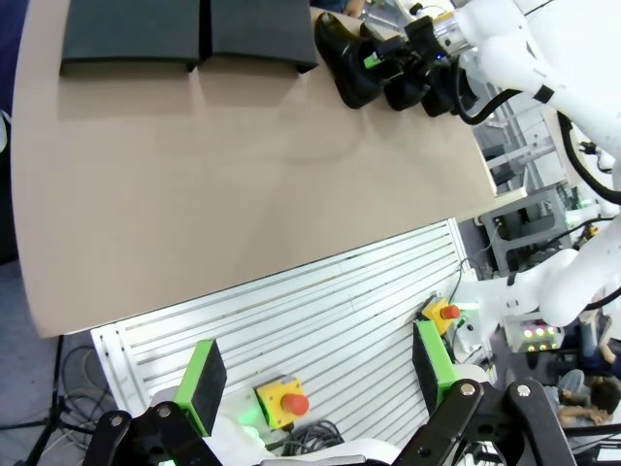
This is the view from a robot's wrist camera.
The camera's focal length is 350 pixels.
Comparing point (120, 126) and point (299, 70), the more distant object is point (299, 70).
Comparing point (72, 435) and point (47, 158), the more distant object is point (72, 435).
Comparing point (145, 404) and point (365, 325), the more distant object is point (365, 325).
